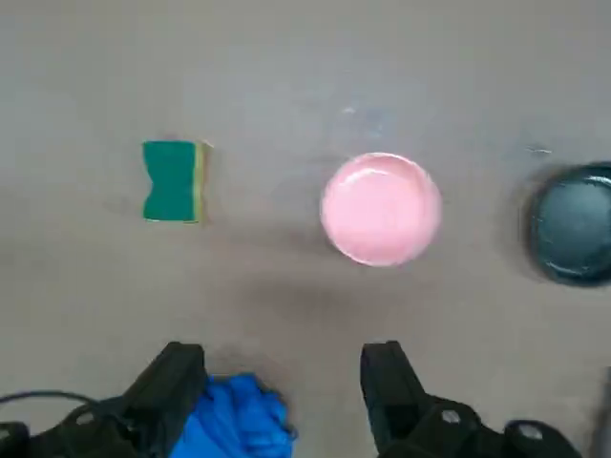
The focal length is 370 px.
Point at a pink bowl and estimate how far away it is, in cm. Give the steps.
Pixel: (382, 209)
Opposite edges: (320, 209), (441, 209)
Apparent size = 441 − 320 = 121 px
Actual size ≈ 14.7 cm
Depth = focal length × actual size ÷ apparent size = 370 × 14.7 ÷ 121 = 45.0 cm
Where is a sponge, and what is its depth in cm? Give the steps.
Pixel: (174, 180)
Opposite edges: (172, 221), (176, 141)
Apparent size = √((176 − 172)² + (221 − 141)²) = 80 px
Actual size ≈ 10.1 cm
Depth = focal length × actual size ÷ apparent size = 370 × 10.1 ÷ 80 = 46.7 cm
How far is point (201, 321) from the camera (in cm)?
52.7
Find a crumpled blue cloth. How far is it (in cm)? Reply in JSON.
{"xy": [231, 420], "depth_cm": 49.0}
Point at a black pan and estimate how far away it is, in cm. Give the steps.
Pixel: (575, 224)
Opposite edges: (567, 168), (567, 284)
Apparent size = 284 − 168 = 116 px
Actual size ≈ 15.7 cm
Depth = focal length × actual size ÷ apparent size = 370 × 15.7 ÷ 116 = 50.1 cm
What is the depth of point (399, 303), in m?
0.521
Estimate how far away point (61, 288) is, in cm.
52.0
